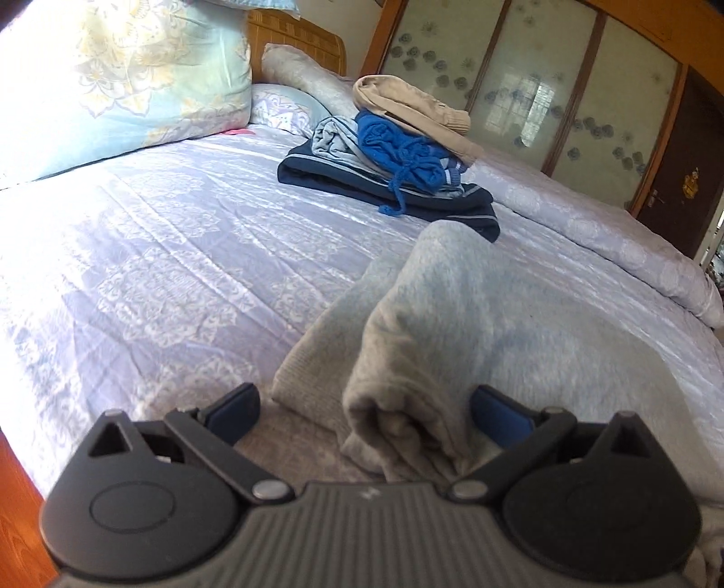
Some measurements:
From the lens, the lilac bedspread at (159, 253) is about 0.21m away.
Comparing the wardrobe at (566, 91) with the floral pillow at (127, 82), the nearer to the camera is the floral pillow.
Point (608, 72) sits 1.32m from the camera.
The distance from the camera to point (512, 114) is 1.73m.
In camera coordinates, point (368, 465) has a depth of 0.13m.
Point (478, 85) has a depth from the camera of 1.71m.
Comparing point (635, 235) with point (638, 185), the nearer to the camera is point (635, 235).
